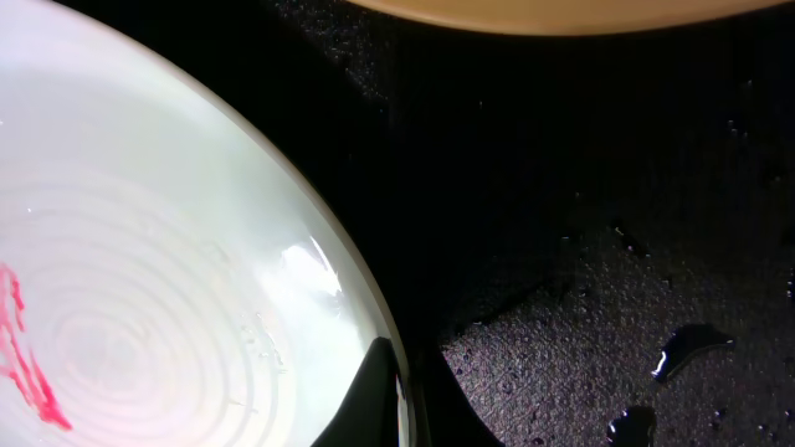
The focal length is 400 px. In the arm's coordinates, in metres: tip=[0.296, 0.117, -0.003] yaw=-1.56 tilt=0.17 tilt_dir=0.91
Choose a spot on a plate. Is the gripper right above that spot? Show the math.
Plate: pixel (194, 312)
Where the gripper would land: (396, 355)
Offset right in the picture ≈ -0.053 m
Offset up in the picture ≈ 0.007 m
Picture right, in the arm's axes = (cos(yaw), sin(yaw)) = (cos(-1.56), sin(-1.56)) = (0.011, -1.000)
Picture up, in the arm's axes = (-sin(yaw), cos(yaw)) = (1.000, 0.011)
Move = offset right × picture right + offset up × picture up = -0.053 × (0.011, -1.000) + 0.007 × (1.000, 0.011) = (0.006, 0.053) m
New position = tip + move = (0.296, 0.117) + (0.006, 0.053) = (0.302, 0.170) m
Length of the move = √(0.006² + 0.053²) = 0.053 m
Lined up (within 0.02 m)? 0.053 ≥ 0.02, so no
